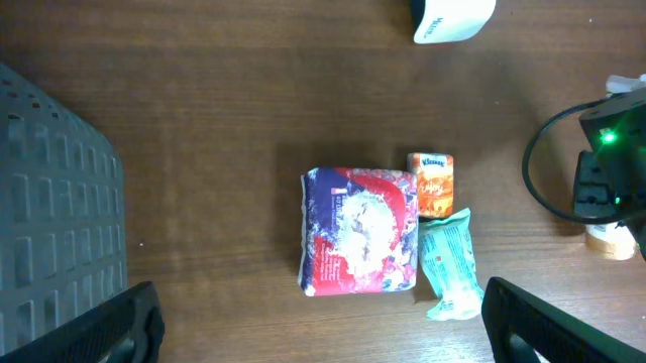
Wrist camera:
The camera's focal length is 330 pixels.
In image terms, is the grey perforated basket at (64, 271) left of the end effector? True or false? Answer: True.
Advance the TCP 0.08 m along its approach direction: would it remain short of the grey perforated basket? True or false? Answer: True.
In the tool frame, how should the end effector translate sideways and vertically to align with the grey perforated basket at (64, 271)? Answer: Left 0.187 m, down 0.088 m.
